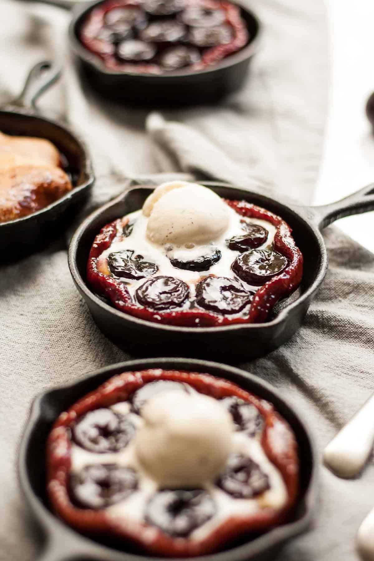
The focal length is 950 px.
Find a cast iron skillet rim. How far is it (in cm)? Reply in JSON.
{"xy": [193, 329], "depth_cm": 44.3}
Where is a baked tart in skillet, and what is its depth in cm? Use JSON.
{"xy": [172, 462], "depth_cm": 37.9}
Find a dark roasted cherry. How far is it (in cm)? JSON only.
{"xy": [180, 510], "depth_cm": 37.3}
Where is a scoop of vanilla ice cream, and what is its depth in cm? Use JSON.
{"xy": [184, 438], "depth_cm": 38.3}
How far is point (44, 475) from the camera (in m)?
0.395
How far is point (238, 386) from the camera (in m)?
0.420
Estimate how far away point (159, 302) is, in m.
0.467
